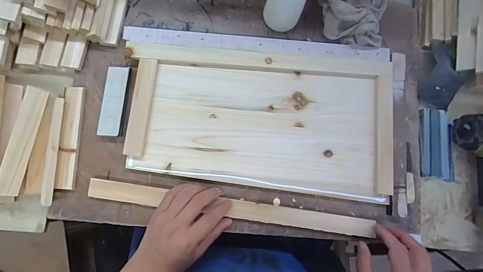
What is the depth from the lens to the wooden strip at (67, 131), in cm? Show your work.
Edge pixels: (75, 87), (63, 189)
Actual span across the line of sight ≈ 15.7 cm
Span in the image = √((75 - 63)² + (189 - 87)²) = 103 px
Focal length ≈ 260 px
Depth = focal length · actual span / span in the image = 260 · 15.7 / 103 = 39.6 cm
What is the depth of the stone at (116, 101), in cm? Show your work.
Edge pixels: (120, 67), (108, 136)
Actual span across the line of sight ≈ 11.2 cm
Span in the image = √((120 - 108)² + (136 - 67)²) = 70 px
Depth = focal length · actual span / span in the image = 260 · 11.2 / 70 = 41.6 cm
